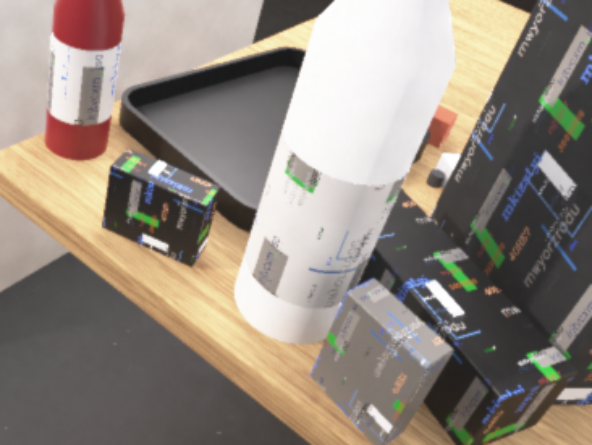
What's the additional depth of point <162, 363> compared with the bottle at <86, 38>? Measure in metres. 0.746
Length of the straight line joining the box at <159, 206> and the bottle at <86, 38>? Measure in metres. 0.153
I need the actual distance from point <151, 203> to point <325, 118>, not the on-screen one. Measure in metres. 0.183
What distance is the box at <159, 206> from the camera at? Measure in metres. 0.552
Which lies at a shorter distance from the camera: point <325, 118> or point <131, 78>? point <325, 118>
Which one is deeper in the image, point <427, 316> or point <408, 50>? point <427, 316>
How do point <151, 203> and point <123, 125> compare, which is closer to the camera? point <151, 203>
